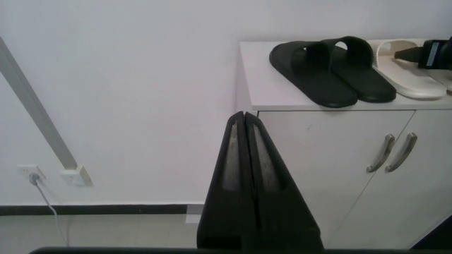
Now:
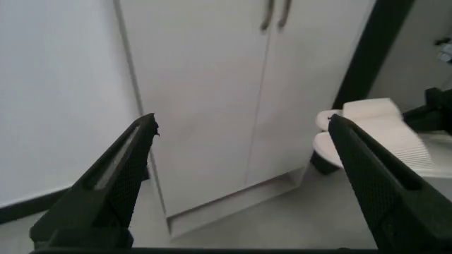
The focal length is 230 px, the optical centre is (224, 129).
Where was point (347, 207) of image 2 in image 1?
out of view
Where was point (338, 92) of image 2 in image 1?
[442, 219]
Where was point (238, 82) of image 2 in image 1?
[335, 199]
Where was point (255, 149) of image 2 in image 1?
[332, 239]
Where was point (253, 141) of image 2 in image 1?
[332, 234]
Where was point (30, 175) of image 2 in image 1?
[151, 185]
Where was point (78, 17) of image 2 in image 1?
[221, 99]
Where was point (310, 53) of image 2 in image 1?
[417, 189]
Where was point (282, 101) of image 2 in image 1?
[373, 216]
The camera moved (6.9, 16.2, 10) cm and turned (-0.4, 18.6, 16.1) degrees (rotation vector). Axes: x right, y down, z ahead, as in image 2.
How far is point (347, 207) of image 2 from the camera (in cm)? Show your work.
Match in image 1: out of view, so can't triangulate
Depth ~ 73.6 cm
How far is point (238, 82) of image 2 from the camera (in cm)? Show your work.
Match in image 1: (335, 199)
Lens distortion: small
Without the rotation = (335, 199) rotated by (0.4, -18.6, -16.1) degrees = (266, 170)
Parallax in y = 170 - 82 = 88 px
Pixels from centre = 170 - 129 = 41 px
Depth = (focal length * move down - pixels from centre * move ahead) / parallax = (230 * 16.2 - 41 * 10) / 88 = (3726 - 410) / 88 = 3316 / 88 = 37.7 cm
